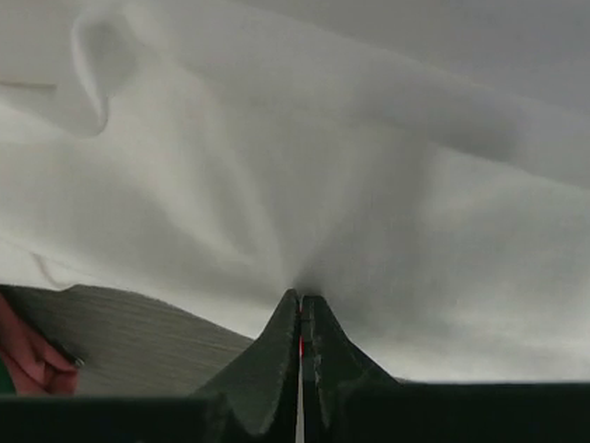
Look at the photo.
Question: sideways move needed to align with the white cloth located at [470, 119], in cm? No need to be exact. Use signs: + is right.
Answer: 3

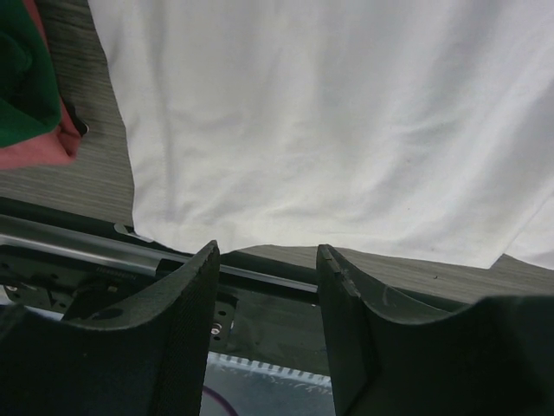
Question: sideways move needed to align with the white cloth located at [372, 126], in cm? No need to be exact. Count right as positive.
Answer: 6

